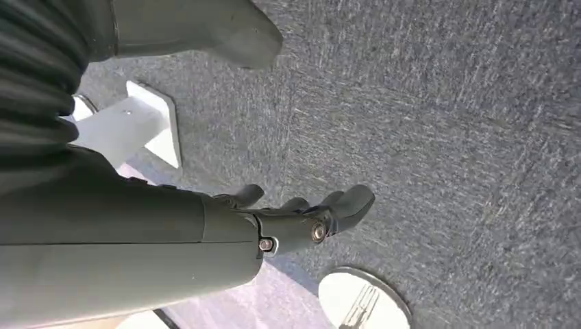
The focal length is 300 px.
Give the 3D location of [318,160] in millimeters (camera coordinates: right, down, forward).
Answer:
(70, -15, 757)

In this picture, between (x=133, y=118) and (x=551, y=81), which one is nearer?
(x=551, y=81)

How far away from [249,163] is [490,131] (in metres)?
0.628

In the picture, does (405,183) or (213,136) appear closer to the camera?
(405,183)

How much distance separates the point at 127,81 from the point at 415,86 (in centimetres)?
105.7

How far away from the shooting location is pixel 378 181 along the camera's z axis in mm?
681

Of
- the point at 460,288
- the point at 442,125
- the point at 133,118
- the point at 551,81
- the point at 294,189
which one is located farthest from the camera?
the point at 133,118

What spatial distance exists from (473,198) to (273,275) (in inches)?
29.65

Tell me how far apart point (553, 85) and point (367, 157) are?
0.336 meters

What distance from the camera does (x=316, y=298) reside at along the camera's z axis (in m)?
1.009

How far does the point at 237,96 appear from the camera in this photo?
0.825m

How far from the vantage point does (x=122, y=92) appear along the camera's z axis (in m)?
1.194

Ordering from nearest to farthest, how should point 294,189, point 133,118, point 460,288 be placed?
point 460,288 → point 294,189 → point 133,118

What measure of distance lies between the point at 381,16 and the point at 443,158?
0.291 m

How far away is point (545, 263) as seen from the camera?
1.797ft

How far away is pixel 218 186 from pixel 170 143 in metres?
0.239

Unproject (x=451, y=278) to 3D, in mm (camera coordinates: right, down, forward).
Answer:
(370, 258, 678)

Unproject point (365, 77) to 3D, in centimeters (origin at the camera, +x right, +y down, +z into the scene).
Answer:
(14.9, -17.8, 59.3)

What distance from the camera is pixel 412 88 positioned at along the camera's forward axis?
1.811 feet

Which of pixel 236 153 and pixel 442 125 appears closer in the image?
pixel 442 125

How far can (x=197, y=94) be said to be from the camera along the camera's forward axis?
0.921m

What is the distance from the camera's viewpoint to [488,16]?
1.450 ft

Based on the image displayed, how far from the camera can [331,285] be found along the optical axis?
878 millimetres
